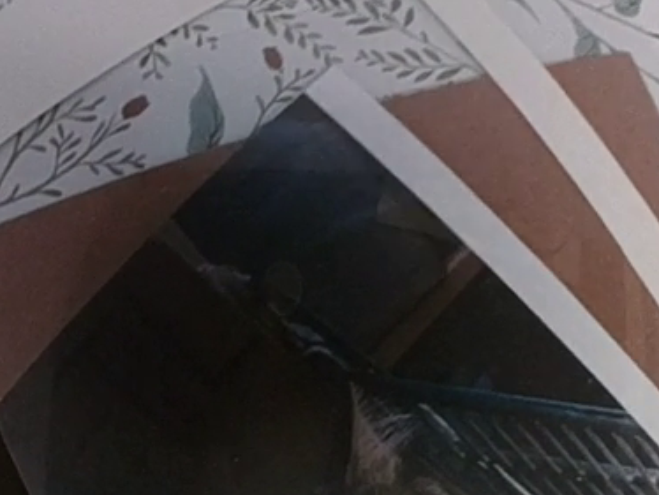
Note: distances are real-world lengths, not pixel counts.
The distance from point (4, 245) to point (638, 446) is 9 inches.
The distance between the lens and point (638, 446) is 8 inches.
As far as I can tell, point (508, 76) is 9 inches from the camera.
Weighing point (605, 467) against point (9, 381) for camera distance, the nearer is point (9, 381).
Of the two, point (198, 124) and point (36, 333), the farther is point (198, 124).
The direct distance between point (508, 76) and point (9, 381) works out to 8 inches.
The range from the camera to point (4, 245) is 7 inches.
